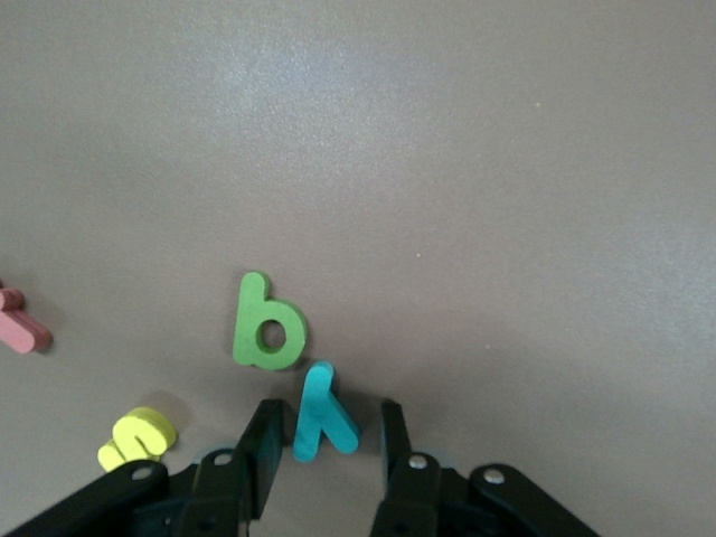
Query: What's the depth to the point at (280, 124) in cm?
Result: 15.1 cm
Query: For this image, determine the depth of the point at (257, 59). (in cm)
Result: 15.0 cm
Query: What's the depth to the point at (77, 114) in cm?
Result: 15.3 cm
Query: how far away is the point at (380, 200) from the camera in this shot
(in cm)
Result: 15.2 cm
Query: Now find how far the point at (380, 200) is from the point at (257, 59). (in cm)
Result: 6.5 cm
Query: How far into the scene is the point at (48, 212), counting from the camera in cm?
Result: 15.5 cm
